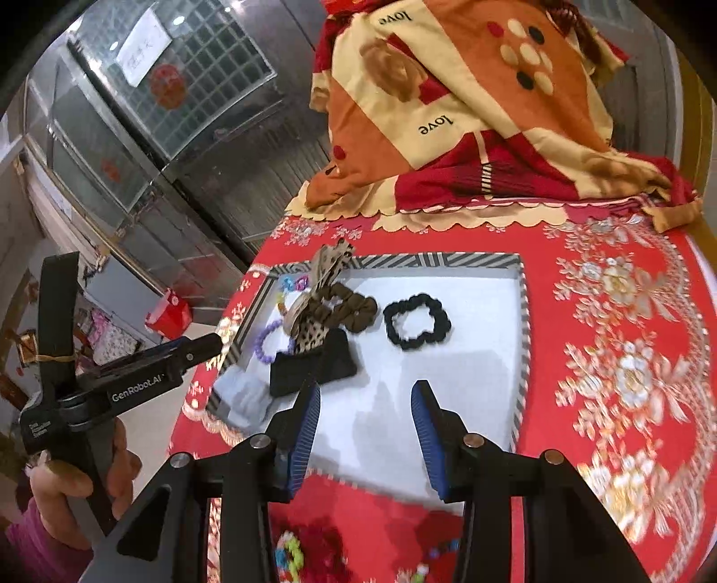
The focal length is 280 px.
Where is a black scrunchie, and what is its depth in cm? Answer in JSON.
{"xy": [442, 324], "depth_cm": 25.6}
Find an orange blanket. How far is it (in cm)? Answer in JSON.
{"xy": [451, 104], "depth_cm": 32.7}
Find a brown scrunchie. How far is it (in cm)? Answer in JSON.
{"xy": [357, 312], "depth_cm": 29.7}
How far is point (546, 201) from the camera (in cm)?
29.1
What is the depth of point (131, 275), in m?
1.953
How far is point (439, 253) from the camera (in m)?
0.270
